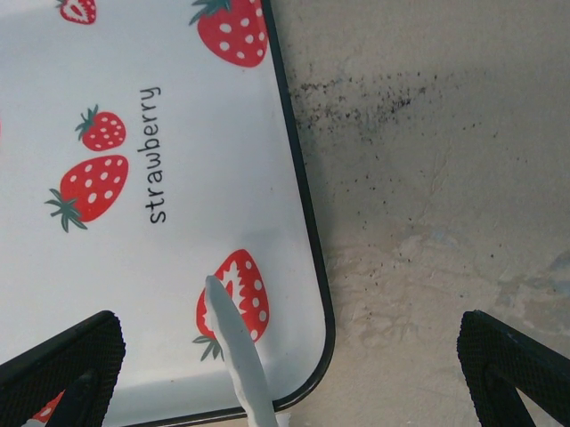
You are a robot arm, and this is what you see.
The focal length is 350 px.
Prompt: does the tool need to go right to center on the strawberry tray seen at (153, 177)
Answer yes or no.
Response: No.

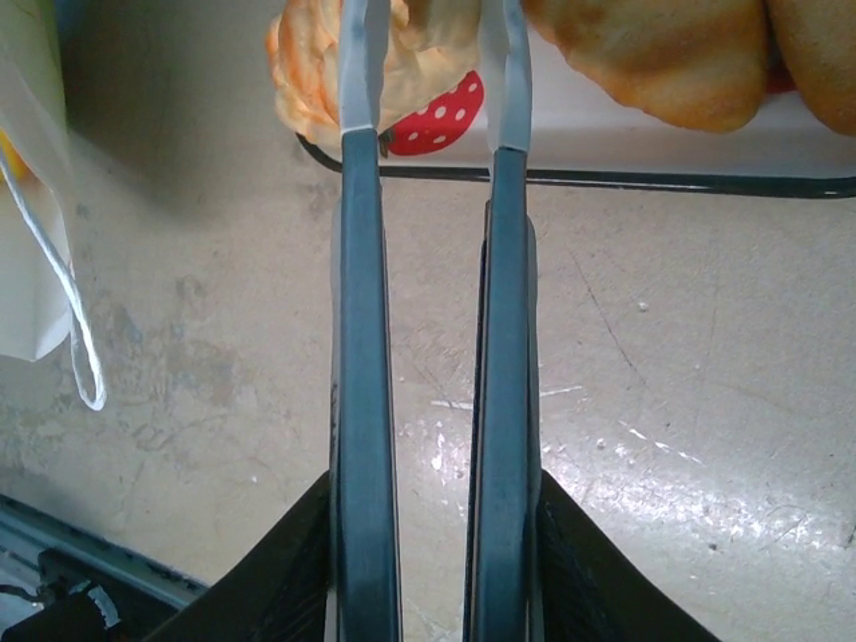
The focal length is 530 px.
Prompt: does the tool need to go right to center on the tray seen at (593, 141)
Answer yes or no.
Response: Yes.

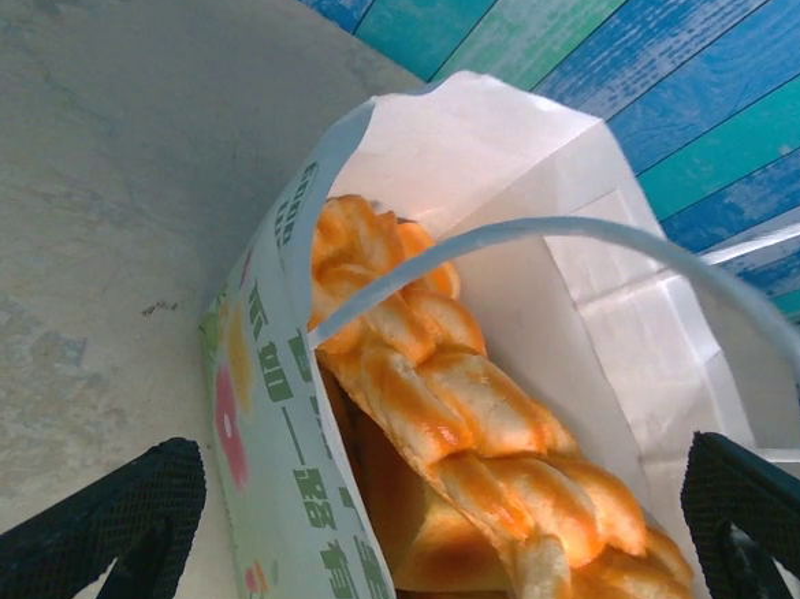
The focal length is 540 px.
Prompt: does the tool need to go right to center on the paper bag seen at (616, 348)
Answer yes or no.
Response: Yes.

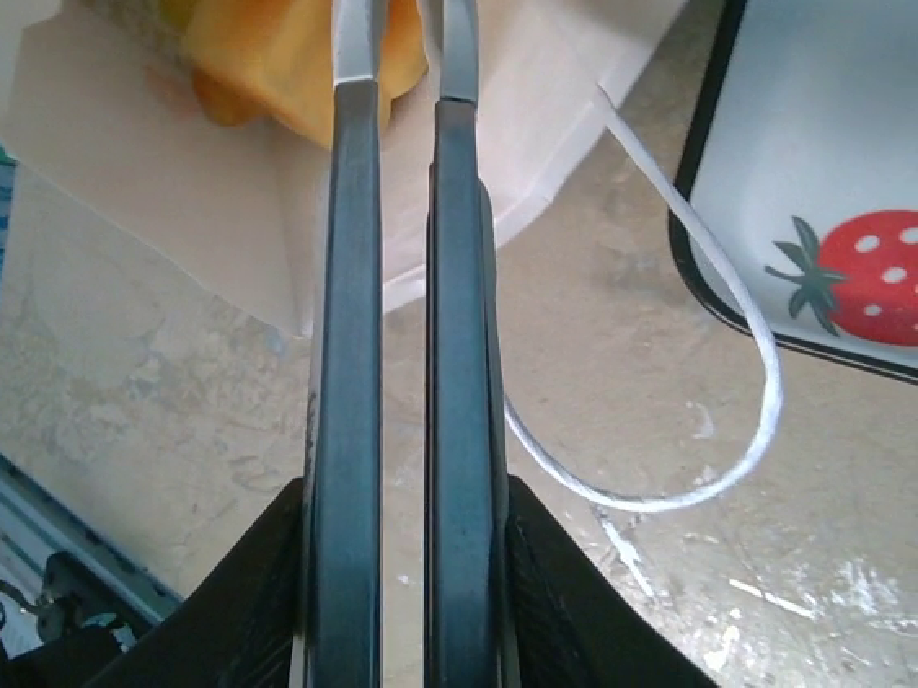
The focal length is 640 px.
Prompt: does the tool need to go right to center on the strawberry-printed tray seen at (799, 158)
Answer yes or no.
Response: Yes.

